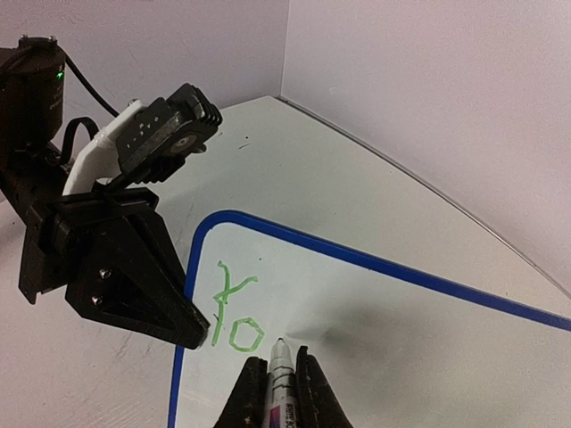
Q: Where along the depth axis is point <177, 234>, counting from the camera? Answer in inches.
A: roughly 14.8 in
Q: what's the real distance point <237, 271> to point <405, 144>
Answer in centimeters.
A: roughly 49.7 cm
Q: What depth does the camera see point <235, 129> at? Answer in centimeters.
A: roughly 57.3 cm
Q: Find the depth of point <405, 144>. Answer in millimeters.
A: roughly 539 mm
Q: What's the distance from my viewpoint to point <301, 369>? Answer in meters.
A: roughly 0.080 m
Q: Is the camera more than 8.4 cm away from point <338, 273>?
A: yes
